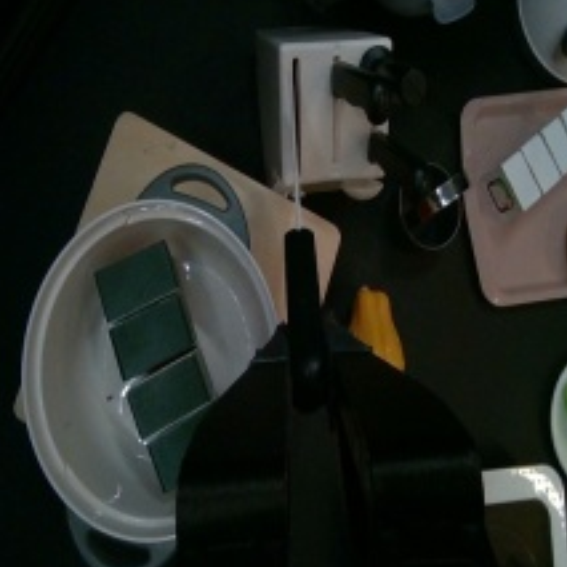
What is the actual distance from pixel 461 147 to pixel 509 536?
0.251 meters

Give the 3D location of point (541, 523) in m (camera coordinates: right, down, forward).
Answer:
(0.212, 0.148, 0.335)

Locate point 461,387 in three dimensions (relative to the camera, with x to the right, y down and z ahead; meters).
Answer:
(0.159, 0.069, 0.366)

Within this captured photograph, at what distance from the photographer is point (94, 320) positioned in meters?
0.228

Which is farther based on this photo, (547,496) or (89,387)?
(547,496)

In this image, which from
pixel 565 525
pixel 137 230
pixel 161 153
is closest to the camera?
pixel 137 230

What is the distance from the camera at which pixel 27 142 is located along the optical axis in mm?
346

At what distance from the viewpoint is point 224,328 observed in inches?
9.50

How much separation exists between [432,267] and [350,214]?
0.083 meters

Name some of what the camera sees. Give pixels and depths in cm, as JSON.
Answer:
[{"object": "white pot", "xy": [70, 403], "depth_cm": 20.8}]

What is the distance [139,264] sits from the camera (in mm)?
203

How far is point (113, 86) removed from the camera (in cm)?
35.5

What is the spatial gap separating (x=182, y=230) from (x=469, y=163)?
28.2cm

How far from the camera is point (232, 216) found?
20.1 centimetres

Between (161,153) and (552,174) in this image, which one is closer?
(161,153)

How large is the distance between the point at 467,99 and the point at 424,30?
63 millimetres

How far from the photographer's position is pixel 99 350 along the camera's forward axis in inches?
9.18

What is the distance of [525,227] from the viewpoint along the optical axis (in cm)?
37.9
